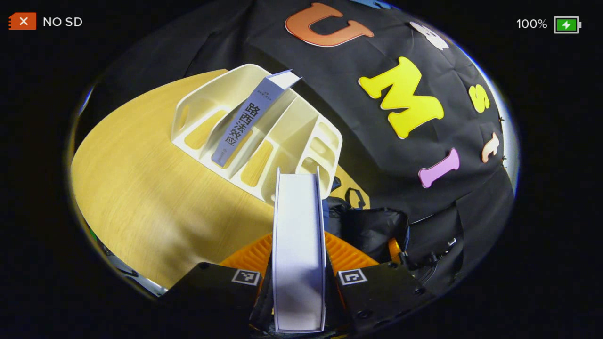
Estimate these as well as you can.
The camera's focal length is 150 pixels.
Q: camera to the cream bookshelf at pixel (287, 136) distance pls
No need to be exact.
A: 0.45 m
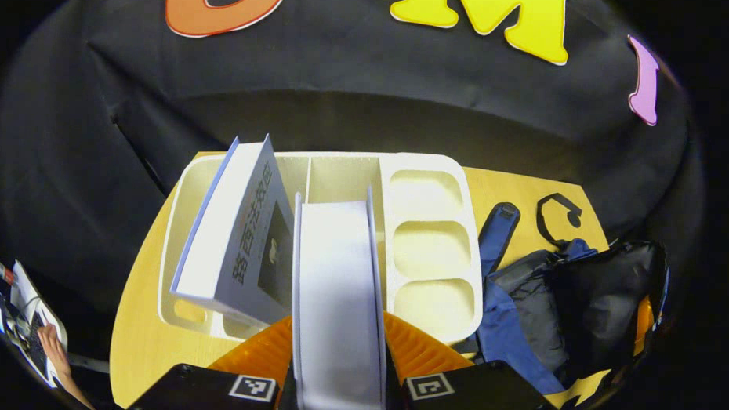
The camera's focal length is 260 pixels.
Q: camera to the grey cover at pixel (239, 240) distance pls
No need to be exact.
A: 0.14 m
